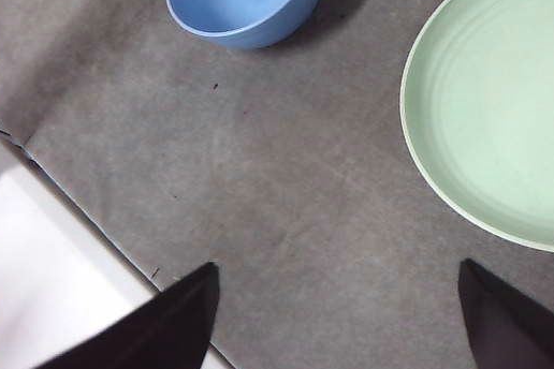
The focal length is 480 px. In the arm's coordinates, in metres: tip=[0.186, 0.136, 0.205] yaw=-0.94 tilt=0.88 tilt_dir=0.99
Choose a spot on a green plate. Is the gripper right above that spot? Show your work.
Green plate: pixel (538, 82)
Spot straight below the gripper: (464, 338)
Gap right in the picture ≈ 0.064 m
Gap up in the picture ≈ 0.152 m
Picture right, in the arm's axes = (cos(yaw), sin(yaw)) = (cos(-0.94), sin(-0.94)) = (0.590, -0.808)
Picture up, in the arm's axes = (-sin(yaw), cos(yaw)) = (0.808, 0.590)
Move = gap right × picture right + gap up × picture up = 0.064 × (0.590, -0.808) + 0.152 × (0.808, 0.590) = (0.161, 0.038) m
Goal = tip + move = (0.186, 0.136) + (0.161, 0.038) = (0.347, 0.174) m
Length of the move = √(0.161² + 0.038²) = 0.165 m
Lined up (within 0.02 m)? 0.165 ≥ 0.02, so no
